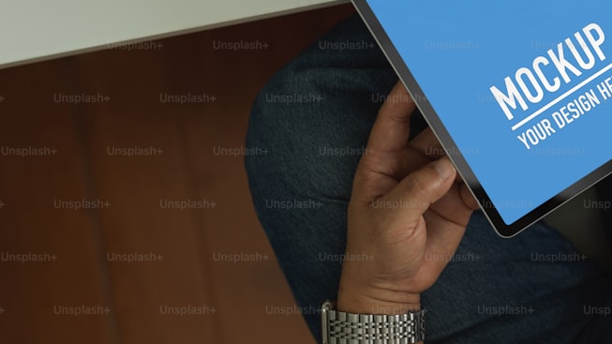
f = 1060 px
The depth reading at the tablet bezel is 71.1 centimeters.
